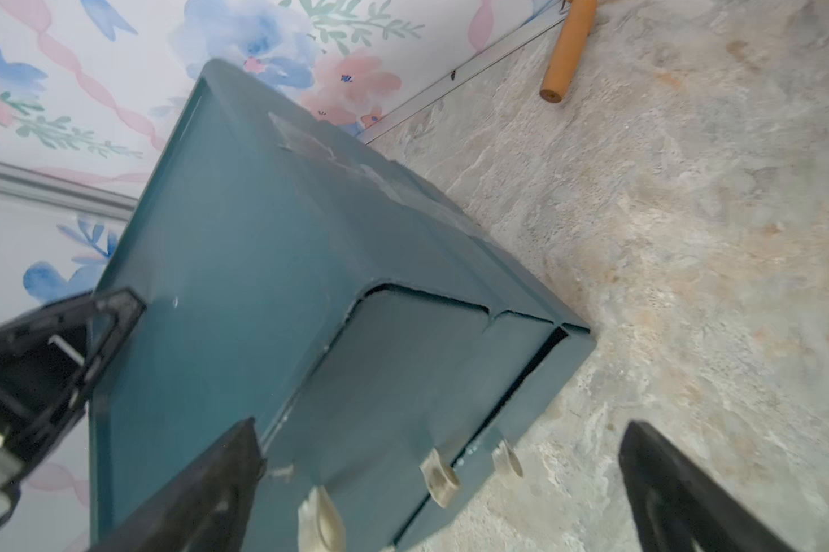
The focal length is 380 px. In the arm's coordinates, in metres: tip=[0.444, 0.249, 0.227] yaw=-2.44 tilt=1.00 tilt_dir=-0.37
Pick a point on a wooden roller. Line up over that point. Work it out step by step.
Wooden roller: at (576, 17)
Where the gripper would land: (638, 407)
Error right in the picture ~ 0.002 m
Error up in the picture ~ 0.294 m
Picture right, in the arm's axes = (cos(yaw), sin(yaw)) = (cos(-2.44), sin(-2.44)) = (-0.764, -0.645)
Picture up, in the arm's axes = (-sin(yaw), cos(yaw)) = (0.645, -0.764)
Move = error right * picture right + error up * picture up = 0.002 * (-0.764, -0.645) + 0.294 * (0.645, -0.764) = (0.188, -0.226) m
Target = tip + move = (0.444, 0.249) + (0.188, -0.226) = (0.632, 0.023) m
Length of the move = sqrt(0.188**2 + (-0.226)**2) = 0.294 m
Lined up already (within 0.02 m)? 0.294 >= 0.02, so no
